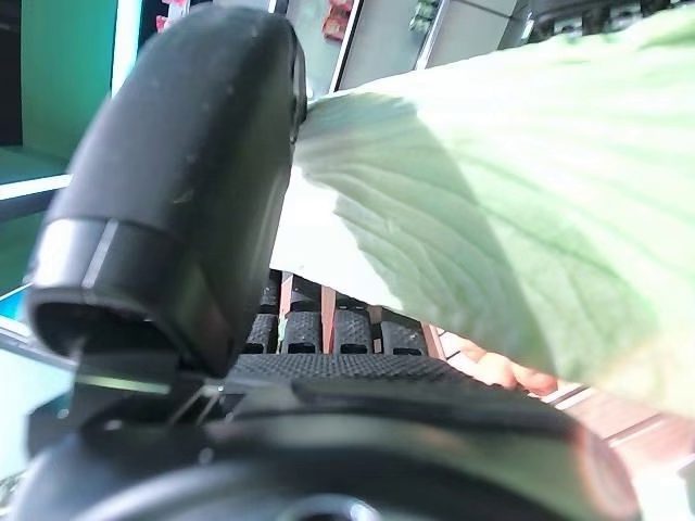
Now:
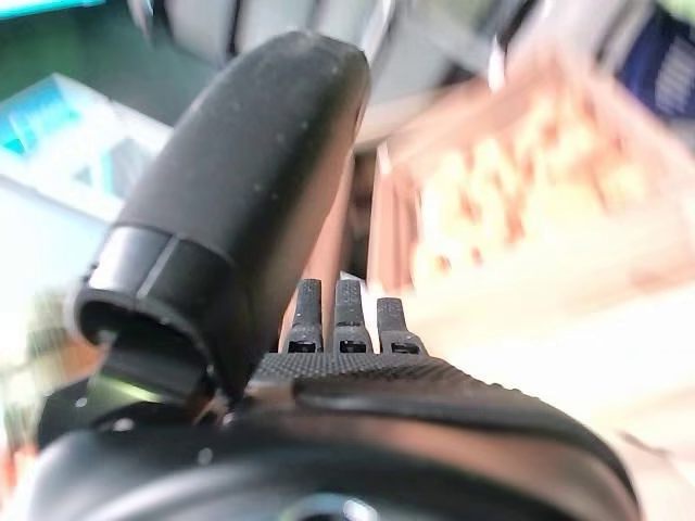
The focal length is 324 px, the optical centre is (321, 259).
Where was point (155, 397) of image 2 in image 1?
moved
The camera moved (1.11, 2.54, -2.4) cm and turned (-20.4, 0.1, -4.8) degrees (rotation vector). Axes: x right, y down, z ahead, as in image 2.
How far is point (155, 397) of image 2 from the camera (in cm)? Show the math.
Match in image 1: it moved, so can't triangulate
Depth: about 5.0 cm
